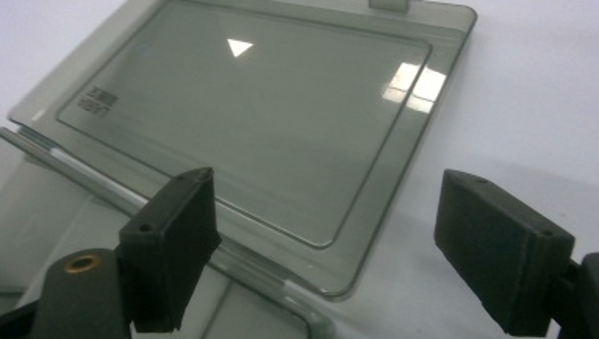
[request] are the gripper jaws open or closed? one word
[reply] open
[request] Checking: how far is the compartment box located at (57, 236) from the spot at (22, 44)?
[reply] Approximately 19.0 centimeters.
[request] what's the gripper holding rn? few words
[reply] nothing, jaws are empty
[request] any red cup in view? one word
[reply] no
